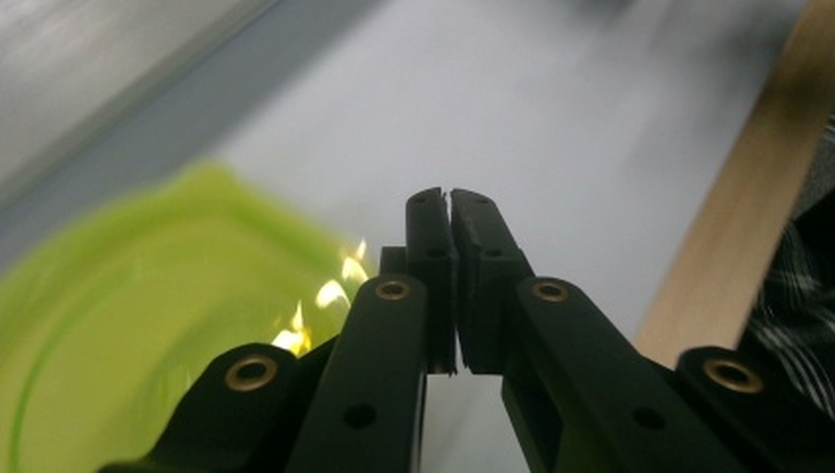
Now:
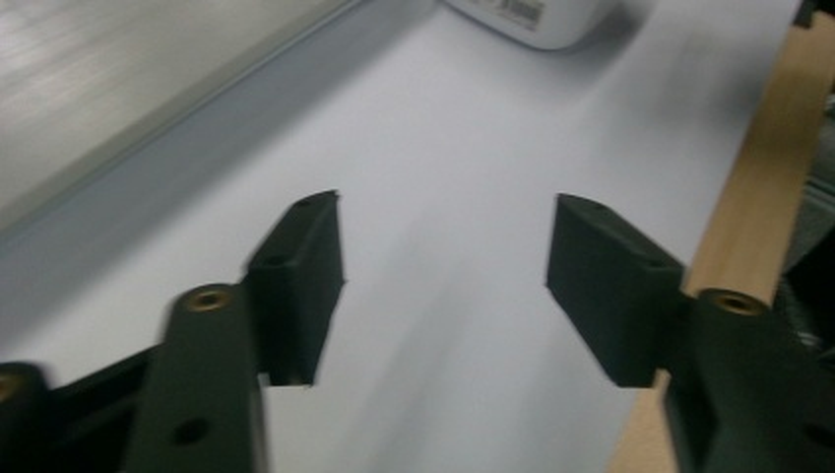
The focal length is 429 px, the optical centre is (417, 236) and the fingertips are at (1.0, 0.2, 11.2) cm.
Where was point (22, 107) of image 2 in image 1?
[35, 56]
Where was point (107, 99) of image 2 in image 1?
[119, 46]
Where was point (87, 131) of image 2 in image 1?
[103, 80]
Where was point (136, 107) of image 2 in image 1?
[149, 54]
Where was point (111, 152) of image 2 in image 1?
[128, 102]
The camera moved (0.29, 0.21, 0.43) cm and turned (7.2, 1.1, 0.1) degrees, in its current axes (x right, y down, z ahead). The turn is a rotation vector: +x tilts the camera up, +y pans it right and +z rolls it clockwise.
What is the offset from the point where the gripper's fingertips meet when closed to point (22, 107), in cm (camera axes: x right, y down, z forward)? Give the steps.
Match in image 1: (35, 56)
Lens distortion: small
Without the rotation = (35, 56) rotated by (-7.2, -1.1, -0.1) degrees = (37, 115)
Parallax in x = 37 − 22 = 15 px
Pixels from centre = 37 − 417 = -380 px
Depth = (focal length × move right − pixels from centre × move ahead) ÷ parallax = (429 × 0.29 − (-380) × 0.43) ÷ 15 = (124.41 − (-163.4)) ÷ 15 = 287.81 ÷ 15 = 19.2 cm
Right of the camera ≈ -17.9 cm
Down from the camera ≈ -5.8 cm
From the fingertips = (right, down, depth) − fingertips = (-17.9, -5.8, 19.2) − (1.0, 0.2, 11.2) = (-18.9, -6.0, 8.0) cm
Would closing now pinch that exact spot? no
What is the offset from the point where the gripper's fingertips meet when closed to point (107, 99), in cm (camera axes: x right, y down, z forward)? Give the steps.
Match in image 1: (119, 46)
Lens distortion: small
Without the rotation = (119, 46) rotated by (-7.2, -1.1, -0.1) degrees = (120, 106)
Parallax in x = 120 − 107 = 13 px
Pixels from centre = 120 − 417 = -297 px
Depth = (focal length × move right − pixels from centre × move ahead) ÷ parallax = (429 × 0.29 − (-297) × 0.43) ÷ 13 = (124.41 − (-127.71)) ÷ 13 = 252.12 ÷ 13 = 19.4 cm
Right of the camera ≈ -14.2 cm
Down from the camera ≈ -6.3 cm
From the fingertips = (right, down, depth) − fingertips = (-14.2, -6.3, 19.4) − (1.0, 0.2, 11.2) = (-15.2, -6.5, 8.2) cm
Would closing now pinch that exact spot? no
